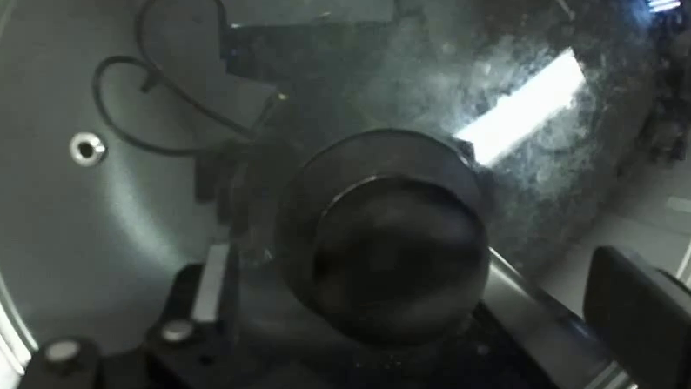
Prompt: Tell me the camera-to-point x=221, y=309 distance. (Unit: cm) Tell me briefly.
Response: The camera is 12.4cm from point x=221, y=309.

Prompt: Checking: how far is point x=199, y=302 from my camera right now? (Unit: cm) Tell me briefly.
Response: Approximately 12.6cm.

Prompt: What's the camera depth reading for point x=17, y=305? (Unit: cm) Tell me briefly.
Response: 19.5cm from the camera.

